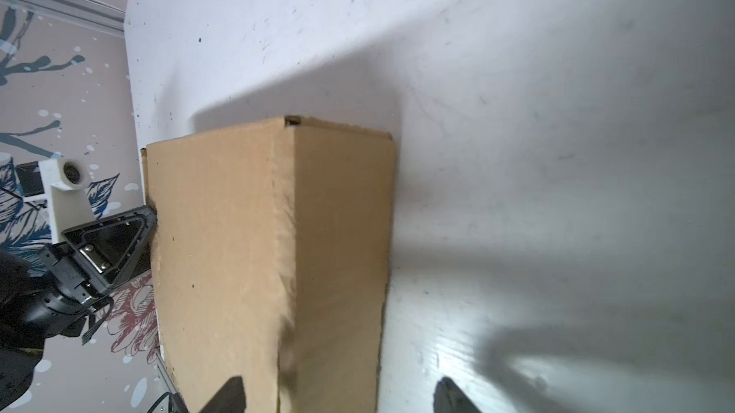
wrist-cam gripper alignment to the box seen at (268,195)	Left by 24 mm, then up by 54 mm
forward gap from the gripper tips along the tool axis to the box	34 mm
